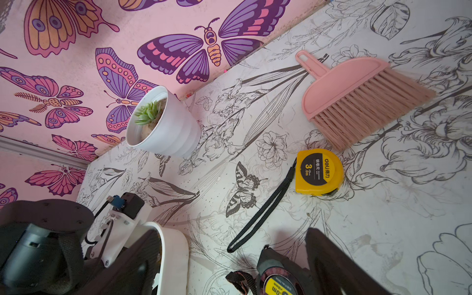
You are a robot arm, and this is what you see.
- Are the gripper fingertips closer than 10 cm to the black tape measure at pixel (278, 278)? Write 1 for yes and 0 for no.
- 0
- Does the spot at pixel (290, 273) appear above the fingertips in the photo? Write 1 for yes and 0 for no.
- 0.
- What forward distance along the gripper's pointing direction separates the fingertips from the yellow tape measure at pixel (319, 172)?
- 10.8 cm forward.
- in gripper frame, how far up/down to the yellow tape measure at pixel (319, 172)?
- Move the gripper 3.3 cm down.
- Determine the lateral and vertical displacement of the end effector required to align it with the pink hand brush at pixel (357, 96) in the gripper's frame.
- Move 17.2 cm right and 4.0 cm up.
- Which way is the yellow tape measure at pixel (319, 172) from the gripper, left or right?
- I'm going with right.
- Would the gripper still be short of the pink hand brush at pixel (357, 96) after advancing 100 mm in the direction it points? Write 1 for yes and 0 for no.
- 1
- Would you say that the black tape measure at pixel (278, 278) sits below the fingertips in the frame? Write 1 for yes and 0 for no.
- 1.
